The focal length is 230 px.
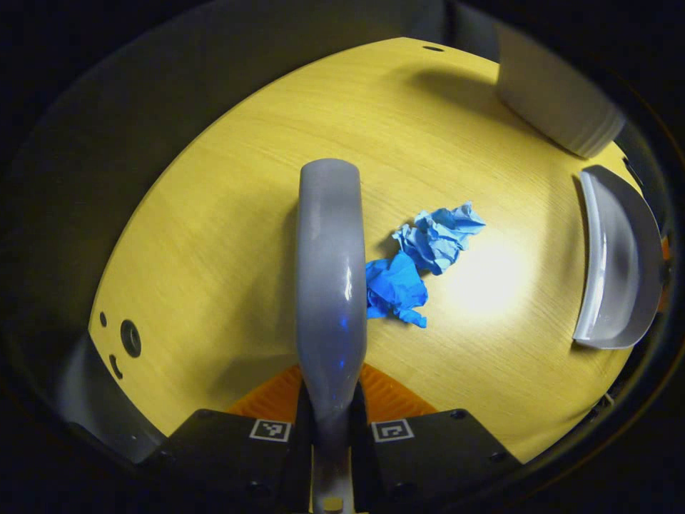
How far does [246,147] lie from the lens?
201 mm

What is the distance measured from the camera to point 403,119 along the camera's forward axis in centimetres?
19.8

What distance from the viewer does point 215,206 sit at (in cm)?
18.7

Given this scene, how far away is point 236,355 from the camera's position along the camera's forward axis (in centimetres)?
15.7

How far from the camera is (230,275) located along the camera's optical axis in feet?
0.563

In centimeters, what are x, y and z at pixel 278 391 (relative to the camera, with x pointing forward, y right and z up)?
(9.6, -3.2, -7.9)

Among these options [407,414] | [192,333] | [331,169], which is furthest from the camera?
[192,333]

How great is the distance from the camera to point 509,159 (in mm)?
182

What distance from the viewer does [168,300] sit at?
171 millimetres

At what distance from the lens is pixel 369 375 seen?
4.54 inches

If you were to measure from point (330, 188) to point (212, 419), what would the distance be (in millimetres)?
135

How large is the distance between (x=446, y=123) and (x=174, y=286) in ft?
1.128

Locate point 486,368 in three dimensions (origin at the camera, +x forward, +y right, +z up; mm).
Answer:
(138, 120, -102)

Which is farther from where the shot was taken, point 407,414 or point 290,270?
point 290,270

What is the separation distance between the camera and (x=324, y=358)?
0.309 ft

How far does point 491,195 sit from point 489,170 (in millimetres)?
35

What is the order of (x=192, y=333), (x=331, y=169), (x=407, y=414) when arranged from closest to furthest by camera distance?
1. (x=407, y=414)
2. (x=331, y=169)
3. (x=192, y=333)

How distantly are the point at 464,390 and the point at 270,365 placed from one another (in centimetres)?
16.0

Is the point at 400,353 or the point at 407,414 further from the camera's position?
the point at 400,353

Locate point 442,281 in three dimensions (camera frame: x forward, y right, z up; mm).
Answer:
(158, 75, -20)

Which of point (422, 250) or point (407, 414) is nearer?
point (407, 414)

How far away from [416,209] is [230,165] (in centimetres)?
18.6

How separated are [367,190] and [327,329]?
0.430 ft
